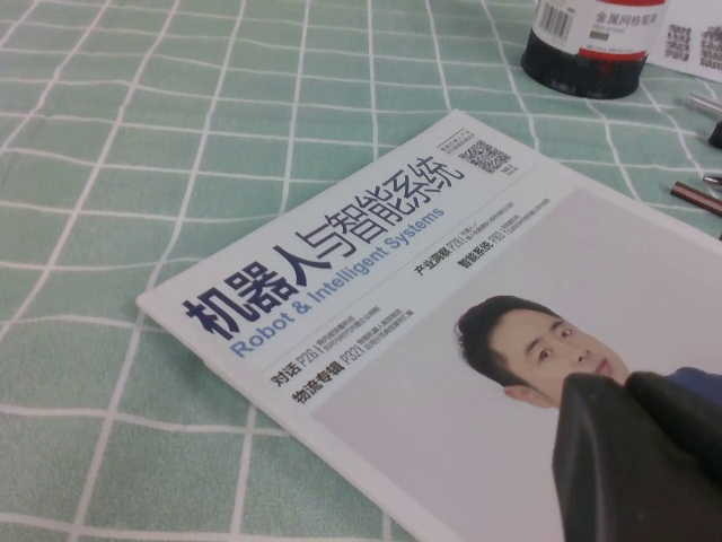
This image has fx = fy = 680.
Prompt: How far is the magazine at pixel (372, 340) to the spot at (21, 241) in cm?
Response: 16.5 centimetres

Prompt: How far is the spot at (706, 454) to the spot at (429, 283) in cm?
Response: 20.6 centimetres

Prompt: How far is the spot at (125, 267) to the spot at (336, 199) in cm?
Response: 10.3 centimetres

Prompt: How far is the spot at (201, 465) to the spot at (621, 340) in cm?
Response: 17.1 centimetres

Prompt: Say the depth of the magazine at pixel (372, 340). Give it in cm.
Response: 26.7 centimetres

Prompt: how far away is the spot at (336, 199) from the camera in this shot
Give it in cm.
Response: 33.3 centimetres

